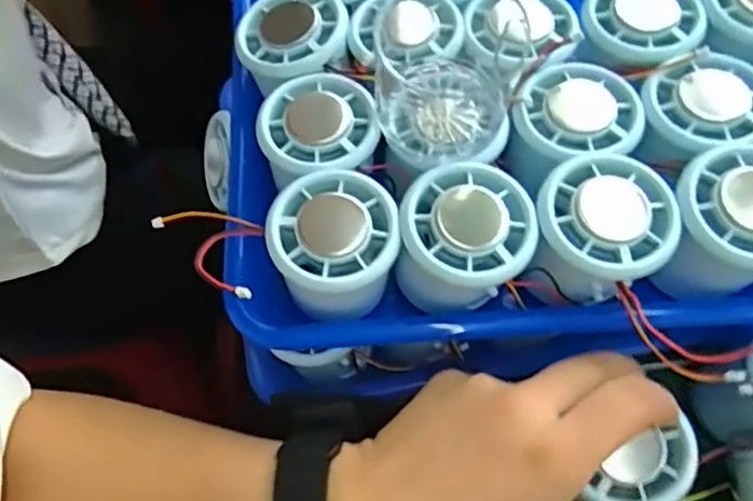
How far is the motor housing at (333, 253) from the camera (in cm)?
29.7
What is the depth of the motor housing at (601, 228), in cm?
29.0
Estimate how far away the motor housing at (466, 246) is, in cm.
29.7
